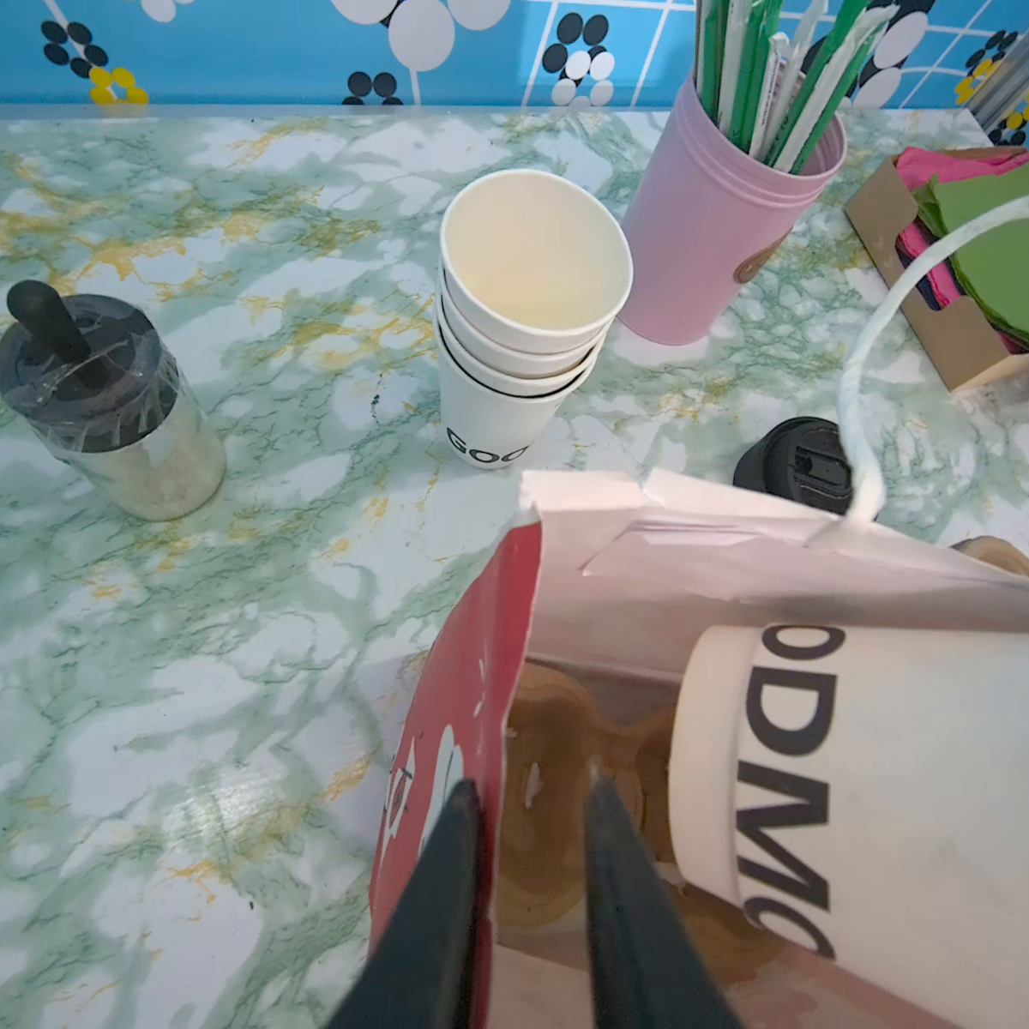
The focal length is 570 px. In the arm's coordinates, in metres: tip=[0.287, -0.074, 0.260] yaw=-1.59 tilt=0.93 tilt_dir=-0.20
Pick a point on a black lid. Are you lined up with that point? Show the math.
Black lid: pixel (793, 466)
Going straight down, the gripper lands at: (420, 782)
Error right in the picture ≈ 0.226 m
Error up in the picture ≈ 0.171 m
Picture right, in the arm's axes = (cos(yaw), sin(yaw)) = (cos(-1.59), sin(-1.59)) = (-0.019, -1.000)
Picture up, in the arm's axes = (-sin(yaw), cos(yaw)) = (1.000, -0.019)
Move = error right × picture right + error up × picture up = 0.226 × (-0.019, -1.000) + 0.171 × (1.000, -0.019) = (0.167, -0.229) m
Target = tip + move = (0.287, -0.074) + (0.167, -0.229) = (0.454, -0.303) m
Distance to move = √(0.167² + (-0.229)²) = 0.283 m
Lined up (within 0.02 m)? 0.283 ≥ 0.02, so no
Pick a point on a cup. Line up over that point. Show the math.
Cup: pixel (535, 251)
Going straight down, the gripper lands at: (420, 782)
Error right in the picture ≈ 0.034 m
Error up in the picture ≈ 0.233 m
Picture right, in the arm's axes = (cos(yaw), sin(yaw)) = (cos(-1.59), sin(-1.59)) = (-0.019, -1.000)
Picture up, in the arm's axes = (-sin(yaw), cos(yaw)) = (1.000, -0.019)
Move = error right × picture right + error up × picture up = 0.034 × (-0.019, -1.000) + 0.233 × (1.000, -0.019) = (0.232, -0.038) m
Target = tip + move = (0.287, -0.074) + (0.232, -0.038) = (0.519, -0.112) m
Distance to move = √(0.232² + (-0.038)²) = 0.235 m
Lined up before moving (within 0.02 m)? 0.235 ≥ 0.02, so no
